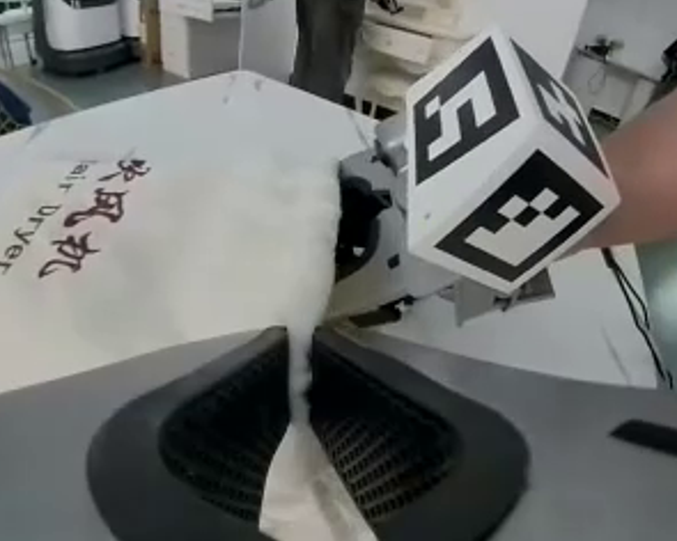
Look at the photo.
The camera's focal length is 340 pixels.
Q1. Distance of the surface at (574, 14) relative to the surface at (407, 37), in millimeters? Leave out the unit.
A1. 1051

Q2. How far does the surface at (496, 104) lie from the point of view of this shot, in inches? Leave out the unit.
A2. 4.1

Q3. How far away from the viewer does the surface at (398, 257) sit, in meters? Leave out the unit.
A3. 0.176

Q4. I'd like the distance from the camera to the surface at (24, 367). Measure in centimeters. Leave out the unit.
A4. 16.3

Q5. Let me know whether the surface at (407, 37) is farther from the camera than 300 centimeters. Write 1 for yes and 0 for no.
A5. 0

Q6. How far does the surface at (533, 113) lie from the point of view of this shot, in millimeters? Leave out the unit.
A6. 92

